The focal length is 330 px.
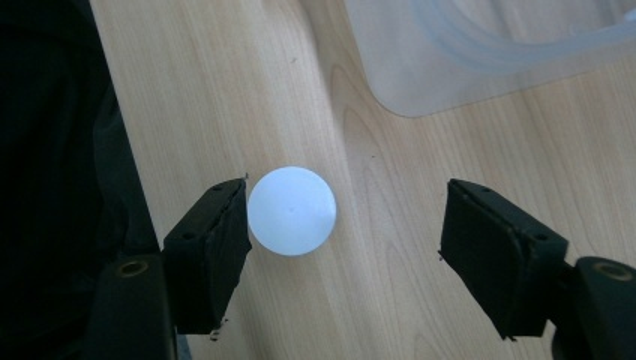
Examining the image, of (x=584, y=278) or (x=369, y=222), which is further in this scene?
(x=369, y=222)

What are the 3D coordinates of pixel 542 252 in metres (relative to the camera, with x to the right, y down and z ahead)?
(0.045, 0.015, 0.065)

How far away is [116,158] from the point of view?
0.27 meters

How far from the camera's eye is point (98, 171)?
0.26 m

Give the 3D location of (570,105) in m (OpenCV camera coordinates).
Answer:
(0.168, -0.049, 0.215)

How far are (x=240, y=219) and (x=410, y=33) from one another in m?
0.18

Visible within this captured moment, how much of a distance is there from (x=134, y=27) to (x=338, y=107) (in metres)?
0.14

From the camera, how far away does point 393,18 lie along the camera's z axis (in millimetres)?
210

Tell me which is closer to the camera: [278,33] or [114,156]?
[278,33]

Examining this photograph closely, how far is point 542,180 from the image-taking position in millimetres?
211

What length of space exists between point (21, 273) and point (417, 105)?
0.32 meters

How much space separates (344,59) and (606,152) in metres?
0.18

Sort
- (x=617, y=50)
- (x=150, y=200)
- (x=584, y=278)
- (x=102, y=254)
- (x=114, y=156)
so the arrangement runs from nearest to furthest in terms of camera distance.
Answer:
(x=584, y=278) < (x=150, y=200) < (x=617, y=50) < (x=114, y=156) < (x=102, y=254)

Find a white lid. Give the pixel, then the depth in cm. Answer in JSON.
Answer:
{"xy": [291, 209], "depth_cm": 15.1}

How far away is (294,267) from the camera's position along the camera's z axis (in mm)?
197

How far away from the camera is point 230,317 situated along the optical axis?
0.19 m

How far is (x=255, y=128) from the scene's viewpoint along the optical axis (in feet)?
0.66

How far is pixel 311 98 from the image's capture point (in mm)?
204
